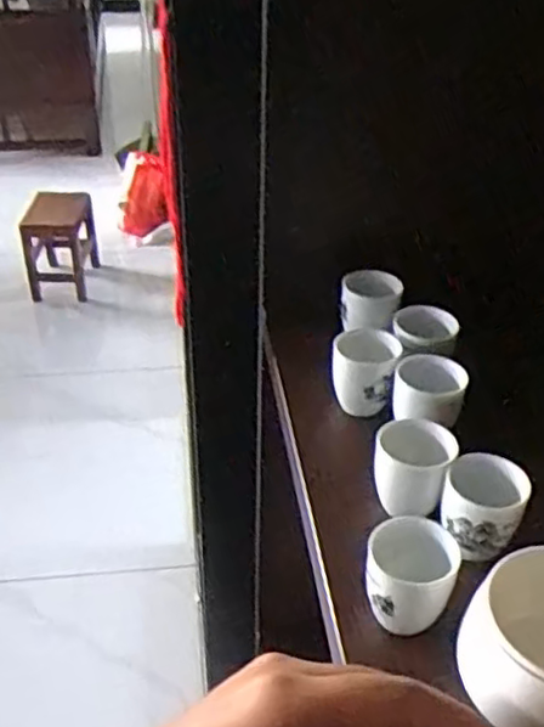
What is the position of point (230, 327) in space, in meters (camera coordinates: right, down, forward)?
(-0.065, -0.054, 1.230)

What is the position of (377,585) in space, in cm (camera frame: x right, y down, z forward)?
(4.1, 8.7, 30.3)

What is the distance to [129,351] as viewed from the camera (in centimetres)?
240.6

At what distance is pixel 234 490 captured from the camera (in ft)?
4.312

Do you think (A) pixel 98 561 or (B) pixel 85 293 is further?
(B) pixel 85 293

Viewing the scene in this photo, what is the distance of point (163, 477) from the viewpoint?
2.092 m

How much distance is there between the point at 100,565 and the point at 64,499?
48.5 centimetres

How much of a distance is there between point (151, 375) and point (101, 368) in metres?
0.195

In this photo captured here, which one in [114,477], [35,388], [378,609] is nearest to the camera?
[378,609]

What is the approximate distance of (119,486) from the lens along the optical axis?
214.6cm

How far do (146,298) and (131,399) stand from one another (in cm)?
58.8

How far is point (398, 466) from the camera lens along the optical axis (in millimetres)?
356

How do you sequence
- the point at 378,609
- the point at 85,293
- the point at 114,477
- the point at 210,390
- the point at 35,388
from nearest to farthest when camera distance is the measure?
the point at 378,609 → the point at 210,390 → the point at 114,477 → the point at 35,388 → the point at 85,293

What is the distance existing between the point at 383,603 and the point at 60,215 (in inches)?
96.37

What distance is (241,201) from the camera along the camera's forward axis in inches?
49.43

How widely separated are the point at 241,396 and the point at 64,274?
5.184 feet

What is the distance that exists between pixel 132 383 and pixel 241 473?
1081 millimetres

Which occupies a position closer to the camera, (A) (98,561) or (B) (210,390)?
(B) (210,390)

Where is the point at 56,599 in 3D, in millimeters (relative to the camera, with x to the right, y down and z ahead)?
(-472, 516, 1692)

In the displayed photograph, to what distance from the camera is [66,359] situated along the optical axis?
2.509m

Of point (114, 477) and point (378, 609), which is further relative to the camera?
point (114, 477)

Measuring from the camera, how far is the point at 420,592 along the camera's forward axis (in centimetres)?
29.7

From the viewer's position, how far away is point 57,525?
215.3 cm
